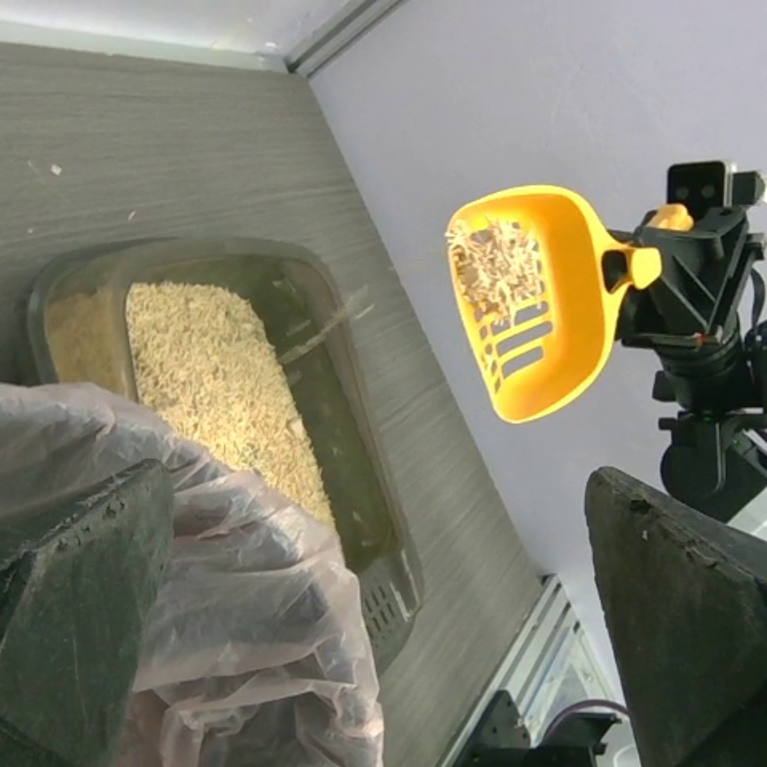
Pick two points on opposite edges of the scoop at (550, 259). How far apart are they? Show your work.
True span ≈ 10.1 cm
Opposite edges: (526, 186), (591, 381)
Span in pixels = √((591 − 526)² + (381 − 186)²) = 206 px
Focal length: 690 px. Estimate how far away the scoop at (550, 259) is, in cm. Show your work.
Depth = focal length × true span ÷ span in pixels = 690 × 10.1 ÷ 206 = 33.8 cm
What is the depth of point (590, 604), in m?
0.895
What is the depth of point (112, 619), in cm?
11.6
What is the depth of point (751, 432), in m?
0.501
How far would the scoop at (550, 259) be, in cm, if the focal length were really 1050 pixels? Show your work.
Depth = focal length × true span ÷ span in pixels = 1050 × 10.1 ÷ 206 = 51.5 cm
